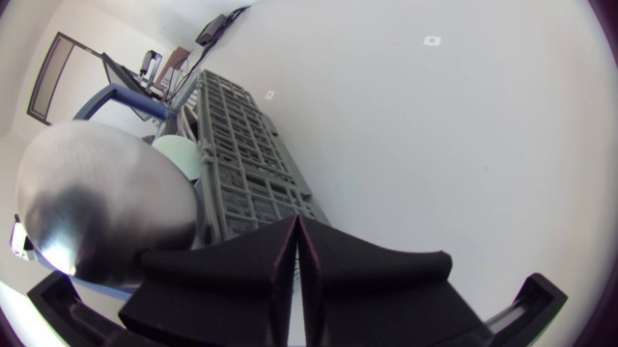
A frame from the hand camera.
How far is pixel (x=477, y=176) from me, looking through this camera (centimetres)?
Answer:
11.9 cm
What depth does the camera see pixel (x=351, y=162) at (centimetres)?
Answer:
19.2 cm
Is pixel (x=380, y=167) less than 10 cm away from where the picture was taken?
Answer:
no
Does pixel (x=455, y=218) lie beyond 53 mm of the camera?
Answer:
yes
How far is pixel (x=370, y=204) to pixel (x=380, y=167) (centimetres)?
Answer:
3.2 cm
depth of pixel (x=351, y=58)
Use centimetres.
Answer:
23.8 cm
